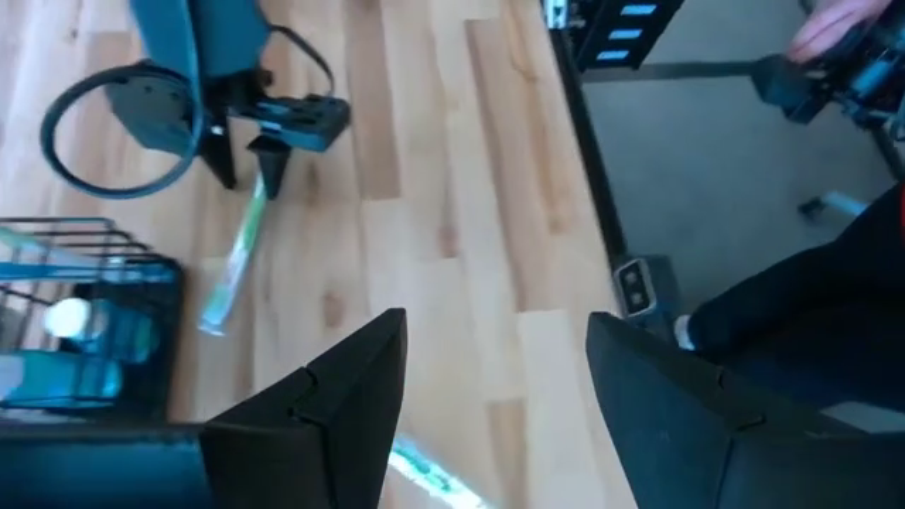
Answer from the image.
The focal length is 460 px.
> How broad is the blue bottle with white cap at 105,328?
approximately 3.4 cm
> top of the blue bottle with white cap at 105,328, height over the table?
approximately 10.1 cm
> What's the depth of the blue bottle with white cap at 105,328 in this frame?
approximately 28.8 cm
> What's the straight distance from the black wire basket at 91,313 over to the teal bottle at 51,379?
approximately 6.2 cm
